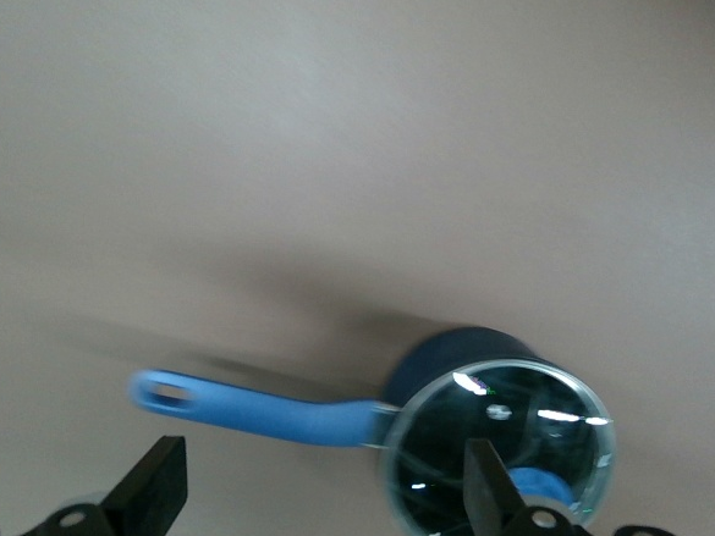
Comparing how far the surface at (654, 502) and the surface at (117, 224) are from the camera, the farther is the surface at (654, 502).
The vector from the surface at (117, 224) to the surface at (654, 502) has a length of 0.568 m.
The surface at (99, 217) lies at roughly 0.378 m from the camera.
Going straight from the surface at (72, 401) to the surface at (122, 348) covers 0.067 m.
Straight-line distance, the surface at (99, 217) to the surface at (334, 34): 0.236 m.
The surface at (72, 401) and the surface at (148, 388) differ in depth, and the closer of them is the surface at (148, 388).
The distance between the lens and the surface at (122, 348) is 0.402 m.
